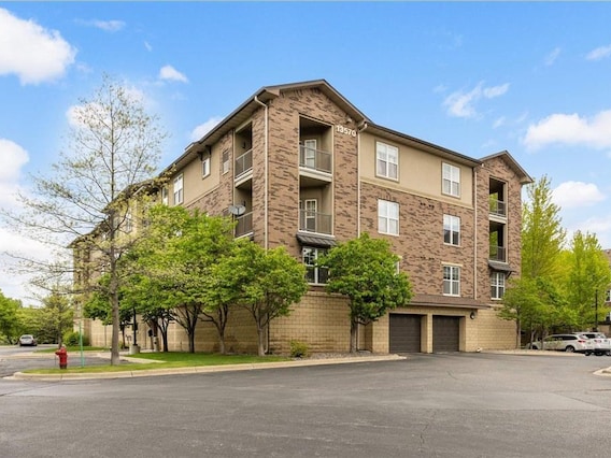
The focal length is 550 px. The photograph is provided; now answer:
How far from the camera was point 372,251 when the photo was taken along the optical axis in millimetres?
25051

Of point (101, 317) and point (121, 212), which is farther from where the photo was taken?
point (101, 317)

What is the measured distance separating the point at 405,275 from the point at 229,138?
11685mm

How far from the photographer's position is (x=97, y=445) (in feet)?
25.1

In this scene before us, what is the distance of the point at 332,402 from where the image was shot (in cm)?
1143

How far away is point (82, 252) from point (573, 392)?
17267 millimetres

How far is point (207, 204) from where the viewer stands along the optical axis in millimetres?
31632

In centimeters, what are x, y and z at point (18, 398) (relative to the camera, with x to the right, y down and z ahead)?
(-654, 386, 1250)

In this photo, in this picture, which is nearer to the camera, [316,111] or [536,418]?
[536,418]

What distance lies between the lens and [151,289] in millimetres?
26436

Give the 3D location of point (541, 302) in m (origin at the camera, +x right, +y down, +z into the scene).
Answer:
(14.36, 4.48, 33.23)

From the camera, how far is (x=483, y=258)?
115 ft

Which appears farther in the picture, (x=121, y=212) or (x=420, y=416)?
(x=121, y=212)

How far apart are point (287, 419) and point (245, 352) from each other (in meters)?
16.8

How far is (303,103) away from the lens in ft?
88.7

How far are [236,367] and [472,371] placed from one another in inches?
329

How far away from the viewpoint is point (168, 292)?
24.8 meters

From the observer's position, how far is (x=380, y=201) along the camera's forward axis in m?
29.9

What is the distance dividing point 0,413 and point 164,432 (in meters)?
4.09

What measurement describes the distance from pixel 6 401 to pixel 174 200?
25.4m

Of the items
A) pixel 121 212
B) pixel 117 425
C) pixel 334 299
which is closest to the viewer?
pixel 117 425

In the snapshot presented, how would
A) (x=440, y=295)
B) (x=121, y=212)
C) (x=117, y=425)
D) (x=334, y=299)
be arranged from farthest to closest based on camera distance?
(x=440, y=295) > (x=334, y=299) > (x=121, y=212) > (x=117, y=425)

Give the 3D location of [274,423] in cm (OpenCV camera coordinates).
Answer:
(-51, 325, 916)
